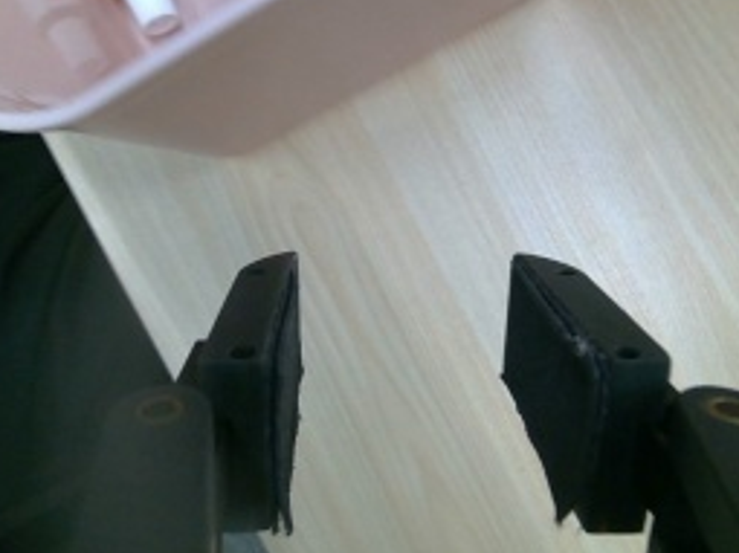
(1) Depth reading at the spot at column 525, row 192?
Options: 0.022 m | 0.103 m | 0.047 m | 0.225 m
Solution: 0.225 m
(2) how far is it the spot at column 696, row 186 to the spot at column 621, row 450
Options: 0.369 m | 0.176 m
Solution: 0.176 m
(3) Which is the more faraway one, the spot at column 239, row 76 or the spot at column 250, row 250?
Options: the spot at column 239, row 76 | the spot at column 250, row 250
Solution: the spot at column 250, row 250
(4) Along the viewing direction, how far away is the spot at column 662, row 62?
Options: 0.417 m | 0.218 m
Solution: 0.218 m
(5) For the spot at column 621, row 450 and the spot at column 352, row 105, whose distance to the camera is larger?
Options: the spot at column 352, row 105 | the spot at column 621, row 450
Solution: the spot at column 352, row 105
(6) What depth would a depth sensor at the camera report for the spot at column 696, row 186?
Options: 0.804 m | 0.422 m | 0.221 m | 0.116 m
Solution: 0.221 m
